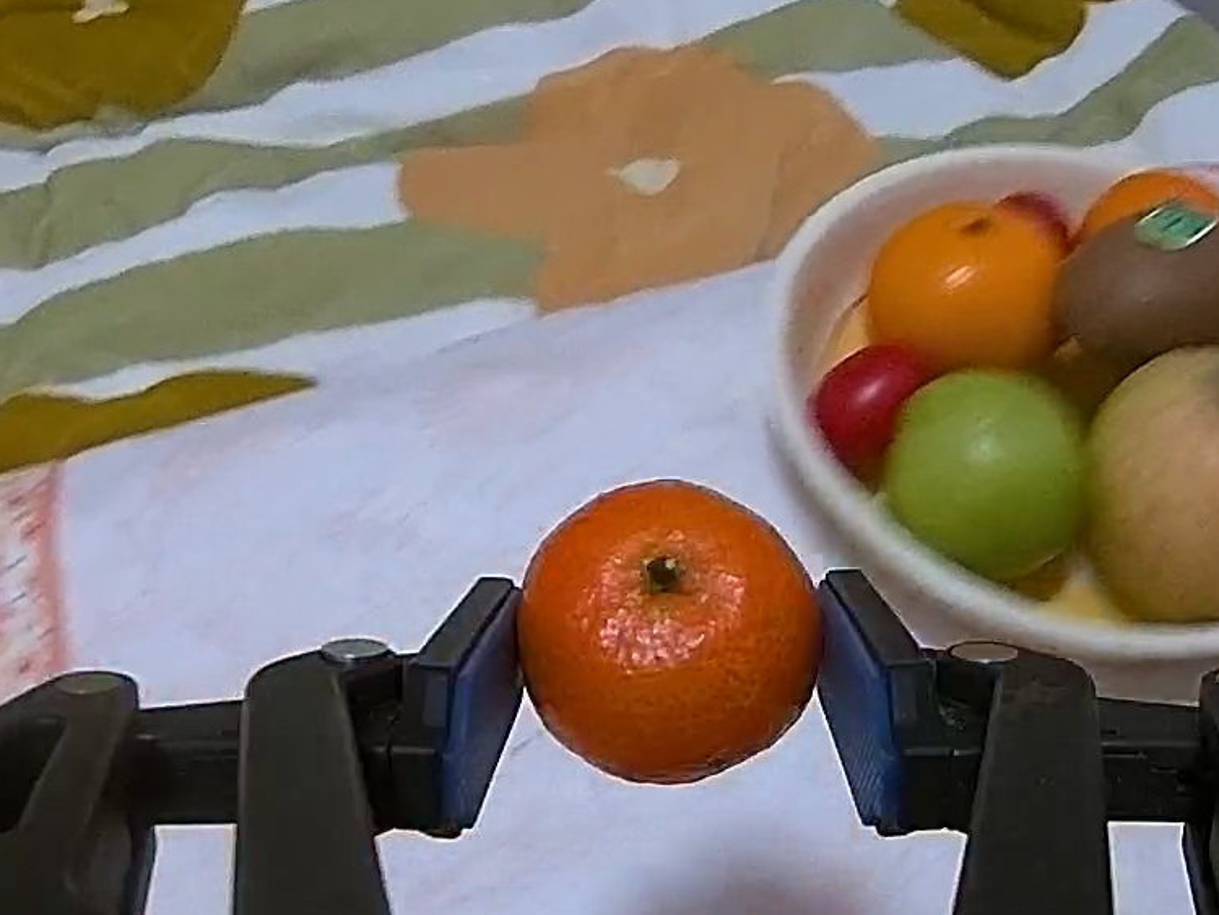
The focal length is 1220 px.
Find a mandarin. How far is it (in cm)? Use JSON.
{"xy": [670, 629], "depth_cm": 13.4}
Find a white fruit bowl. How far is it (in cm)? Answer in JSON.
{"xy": [806, 436], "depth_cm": 31.3}
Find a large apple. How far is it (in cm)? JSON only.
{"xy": [1211, 485], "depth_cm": 26.4}
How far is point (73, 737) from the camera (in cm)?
8.5
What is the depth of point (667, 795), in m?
0.28
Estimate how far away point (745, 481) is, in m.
0.34
